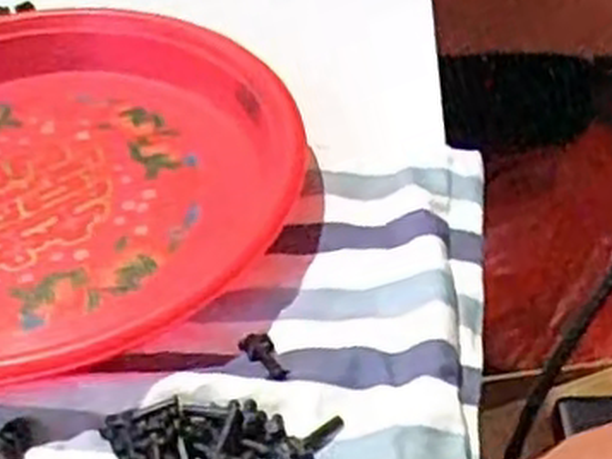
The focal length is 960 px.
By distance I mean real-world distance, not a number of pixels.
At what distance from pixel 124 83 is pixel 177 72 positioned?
3.2 centimetres

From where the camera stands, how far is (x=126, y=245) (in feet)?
1.37

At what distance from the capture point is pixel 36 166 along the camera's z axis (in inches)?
18.13

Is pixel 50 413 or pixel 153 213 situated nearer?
pixel 50 413

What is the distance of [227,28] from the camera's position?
0.68 m

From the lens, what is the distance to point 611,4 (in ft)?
2.63

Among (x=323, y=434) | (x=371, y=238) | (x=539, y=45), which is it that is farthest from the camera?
(x=539, y=45)

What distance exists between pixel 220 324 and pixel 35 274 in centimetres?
8.7

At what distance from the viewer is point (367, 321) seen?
37.9 centimetres

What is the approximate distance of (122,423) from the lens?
0.34m

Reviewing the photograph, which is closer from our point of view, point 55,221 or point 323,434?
point 323,434

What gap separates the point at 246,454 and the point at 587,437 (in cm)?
11.8

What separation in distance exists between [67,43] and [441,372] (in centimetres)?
29.0

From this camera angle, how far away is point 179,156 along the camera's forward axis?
46.8cm

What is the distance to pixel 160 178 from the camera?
0.46 meters

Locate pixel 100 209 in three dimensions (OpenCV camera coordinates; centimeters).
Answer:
(-9.4, -0.9, 43.6)

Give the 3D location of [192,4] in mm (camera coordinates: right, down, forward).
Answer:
(-77, -151, 657)

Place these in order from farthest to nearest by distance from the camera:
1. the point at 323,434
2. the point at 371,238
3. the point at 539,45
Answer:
the point at 539,45
the point at 371,238
the point at 323,434

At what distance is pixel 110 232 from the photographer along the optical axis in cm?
42.4

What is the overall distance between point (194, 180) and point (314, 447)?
16.6 cm

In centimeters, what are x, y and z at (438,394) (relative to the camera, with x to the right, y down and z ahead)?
(4.6, 5.9, 34.1)

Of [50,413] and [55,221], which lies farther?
[55,221]

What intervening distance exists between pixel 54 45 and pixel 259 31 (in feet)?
0.64
